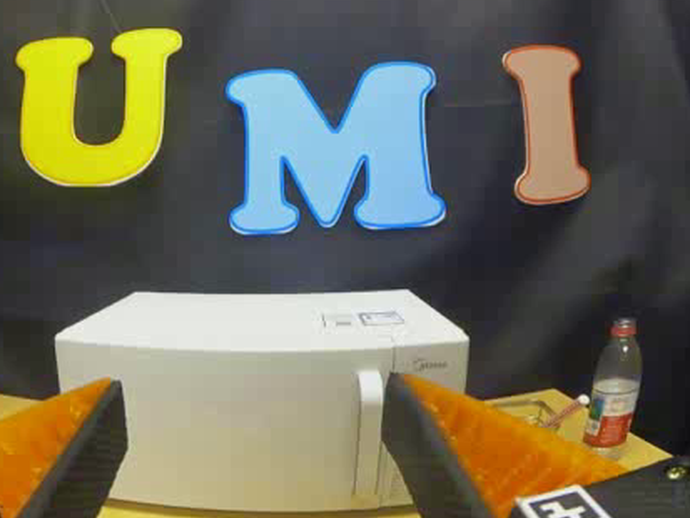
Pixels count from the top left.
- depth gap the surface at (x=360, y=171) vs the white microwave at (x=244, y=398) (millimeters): 377
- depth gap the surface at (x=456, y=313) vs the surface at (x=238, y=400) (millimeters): 392
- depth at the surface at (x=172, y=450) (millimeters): 479
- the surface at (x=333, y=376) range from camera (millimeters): 478
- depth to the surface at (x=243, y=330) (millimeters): 536
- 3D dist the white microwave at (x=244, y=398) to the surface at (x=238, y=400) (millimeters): 6
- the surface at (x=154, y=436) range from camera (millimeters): 475
